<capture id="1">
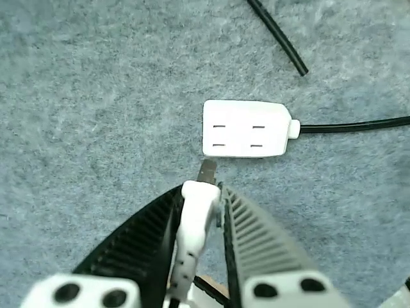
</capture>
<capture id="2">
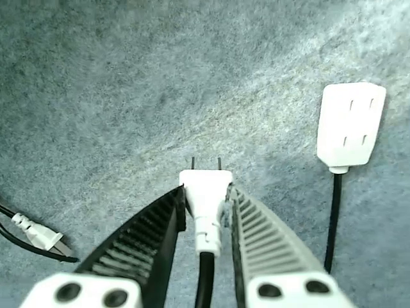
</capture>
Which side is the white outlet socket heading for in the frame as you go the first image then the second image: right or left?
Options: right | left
right
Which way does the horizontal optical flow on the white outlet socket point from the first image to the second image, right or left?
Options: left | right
right
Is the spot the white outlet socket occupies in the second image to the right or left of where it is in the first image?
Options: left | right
right
